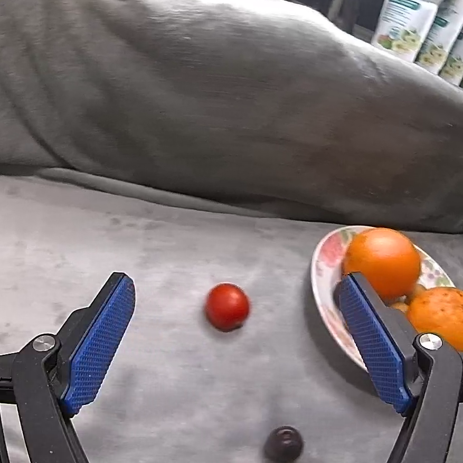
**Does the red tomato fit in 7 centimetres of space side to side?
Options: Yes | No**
Yes

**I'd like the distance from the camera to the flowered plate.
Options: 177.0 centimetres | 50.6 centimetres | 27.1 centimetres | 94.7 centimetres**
27.1 centimetres

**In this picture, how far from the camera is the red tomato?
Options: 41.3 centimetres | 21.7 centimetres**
21.7 centimetres

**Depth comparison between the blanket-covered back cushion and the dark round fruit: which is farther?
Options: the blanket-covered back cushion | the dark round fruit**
the blanket-covered back cushion

